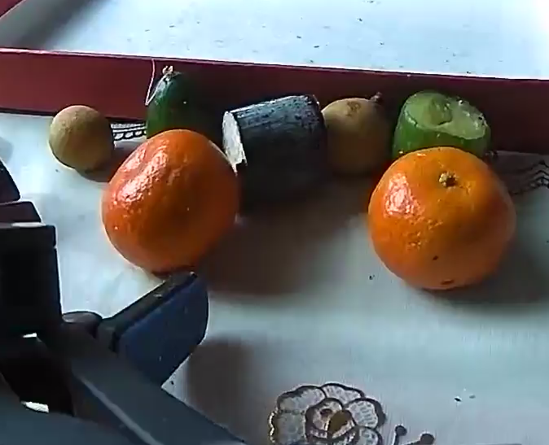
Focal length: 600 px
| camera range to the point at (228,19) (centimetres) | 32.9 |
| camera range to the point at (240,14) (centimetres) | 33.3 |
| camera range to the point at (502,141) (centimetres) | 22.6 |
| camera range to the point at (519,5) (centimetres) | 33.1 |
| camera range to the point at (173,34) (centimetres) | 31.7 |
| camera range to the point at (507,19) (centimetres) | 31.8 |
